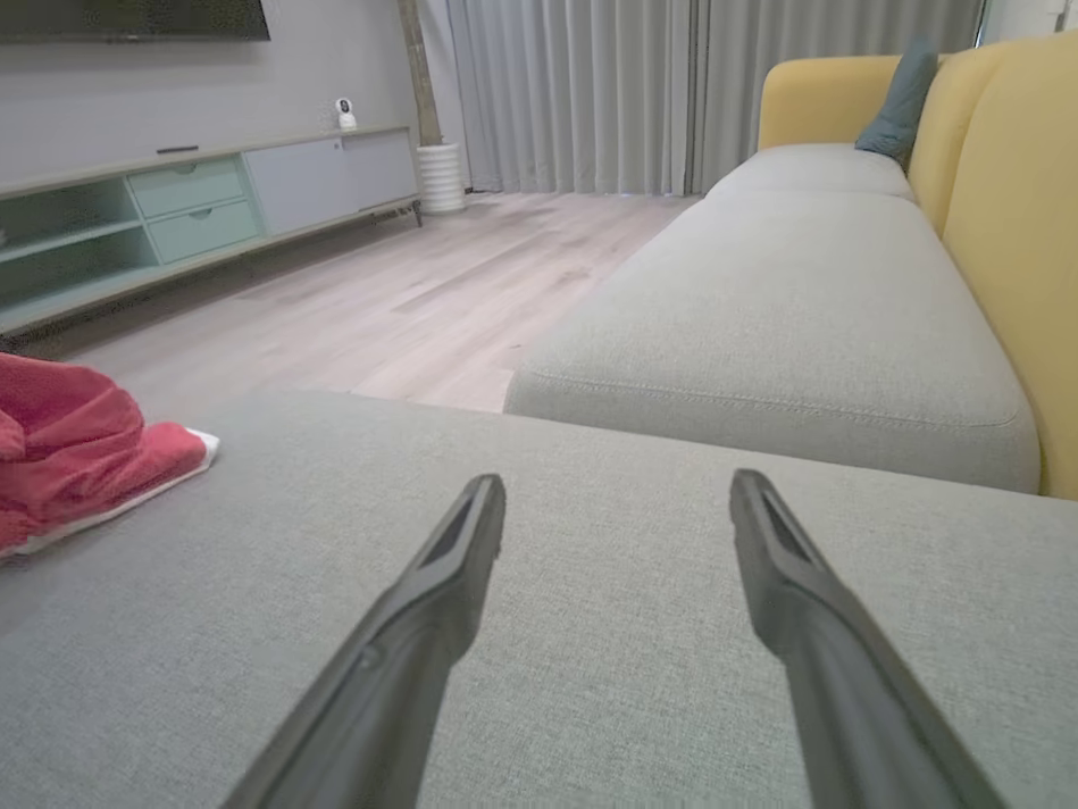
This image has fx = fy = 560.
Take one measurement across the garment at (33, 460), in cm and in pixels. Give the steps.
Actual size ≈ 12.6 cm
Endpoints: (13, 555), (55, 363)
Size in the image = sqrt((55 - 13)^2 + (555 - 363)^2) = 197 px
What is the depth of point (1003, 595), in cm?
27.2
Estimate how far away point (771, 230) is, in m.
1.028
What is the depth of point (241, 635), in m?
0.279
